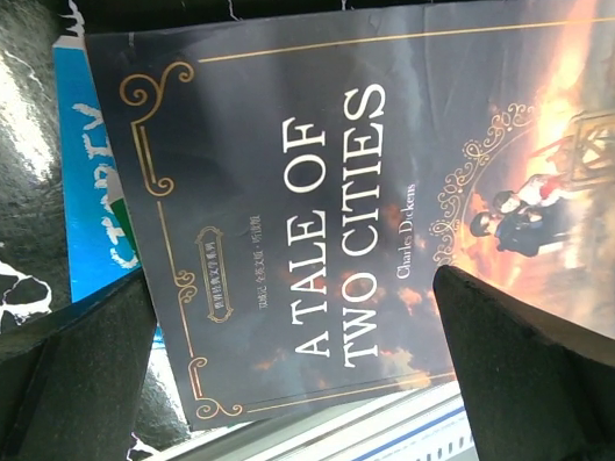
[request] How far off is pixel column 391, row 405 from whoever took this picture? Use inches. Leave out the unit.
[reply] 13.3
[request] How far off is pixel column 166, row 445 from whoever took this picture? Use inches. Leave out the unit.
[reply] 10.8
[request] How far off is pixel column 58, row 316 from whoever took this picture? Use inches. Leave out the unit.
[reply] 3.9
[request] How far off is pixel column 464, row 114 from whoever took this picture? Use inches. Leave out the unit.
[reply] 5.6
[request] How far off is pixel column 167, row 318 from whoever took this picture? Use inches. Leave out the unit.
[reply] 5.5
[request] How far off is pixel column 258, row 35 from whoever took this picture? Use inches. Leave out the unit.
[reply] 4.3
